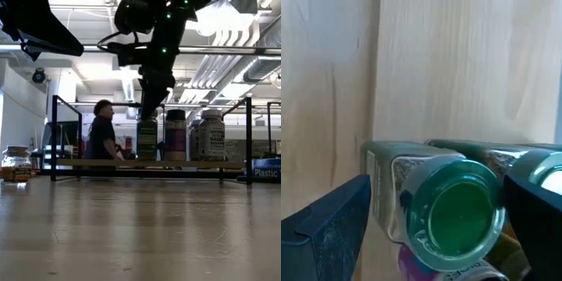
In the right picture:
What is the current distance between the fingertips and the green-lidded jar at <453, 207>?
0.016 m.
